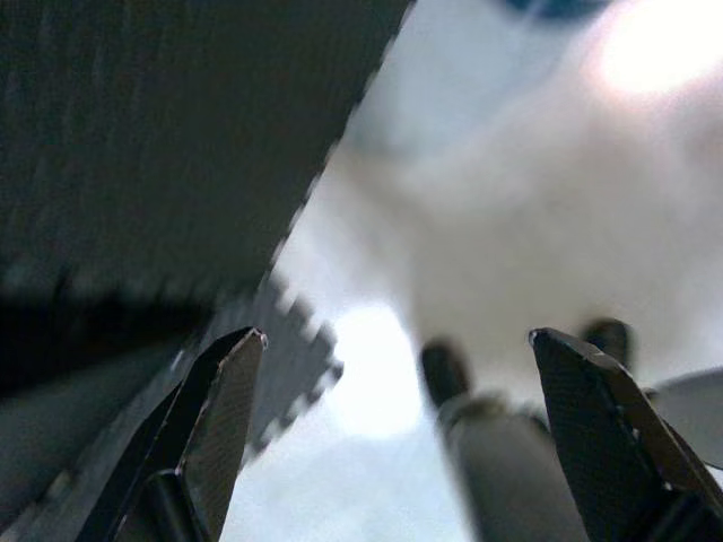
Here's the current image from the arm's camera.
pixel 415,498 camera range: 63 centimeters
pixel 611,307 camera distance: 59 centimeters
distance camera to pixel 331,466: 64 centimeters
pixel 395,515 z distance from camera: 63 centimeters
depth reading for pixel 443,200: 61 centimeters
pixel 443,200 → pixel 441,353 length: 20 centimeters
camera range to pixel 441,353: 62 centimeters
